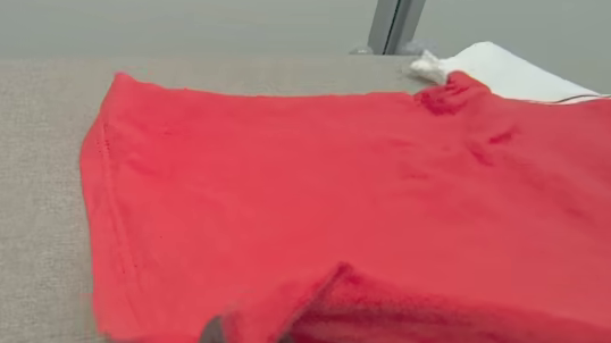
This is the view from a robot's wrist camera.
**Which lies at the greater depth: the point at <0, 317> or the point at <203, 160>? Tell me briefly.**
The farther one is the point at <203, 160>.

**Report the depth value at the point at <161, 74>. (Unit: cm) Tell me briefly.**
About 41.1 cm.

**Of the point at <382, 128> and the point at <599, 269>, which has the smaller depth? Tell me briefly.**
The point at <599, 269>, I think.

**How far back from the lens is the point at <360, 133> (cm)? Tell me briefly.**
The depth is 35.0 cm.

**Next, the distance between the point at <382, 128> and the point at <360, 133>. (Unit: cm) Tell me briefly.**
1.8 cm

